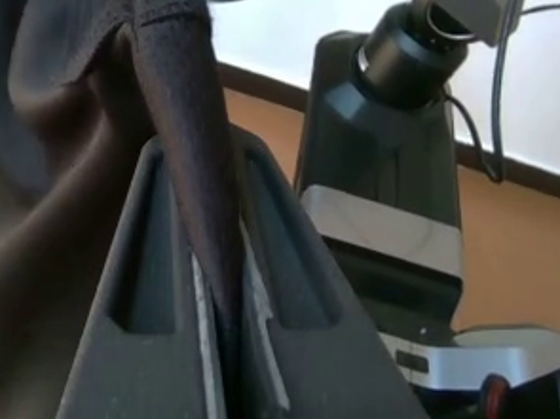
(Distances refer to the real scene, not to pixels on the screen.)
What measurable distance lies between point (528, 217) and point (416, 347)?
1633 millimetres

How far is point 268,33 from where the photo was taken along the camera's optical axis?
167.0cm

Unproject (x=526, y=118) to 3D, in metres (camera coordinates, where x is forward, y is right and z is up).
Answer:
(1.883, 0.677, 0.261)

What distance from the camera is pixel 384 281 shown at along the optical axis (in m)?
0.551

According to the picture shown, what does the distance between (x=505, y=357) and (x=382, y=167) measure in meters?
0.192

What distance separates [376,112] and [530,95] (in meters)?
1.341

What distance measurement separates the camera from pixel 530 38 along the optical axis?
1662 millimetres

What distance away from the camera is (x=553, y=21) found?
5.307 feet

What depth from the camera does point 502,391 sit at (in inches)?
17.07

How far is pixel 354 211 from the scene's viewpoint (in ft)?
1.839

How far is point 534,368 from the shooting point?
1.626ft

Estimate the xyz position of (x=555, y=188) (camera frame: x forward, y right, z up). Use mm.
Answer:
(2091, 827, 70)

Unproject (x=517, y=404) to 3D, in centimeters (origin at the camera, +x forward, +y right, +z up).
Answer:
(42.1, 14.2, -12.0)

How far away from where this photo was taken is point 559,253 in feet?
6.557

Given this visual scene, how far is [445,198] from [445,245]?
0.053 meters

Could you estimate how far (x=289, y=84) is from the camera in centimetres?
180.0
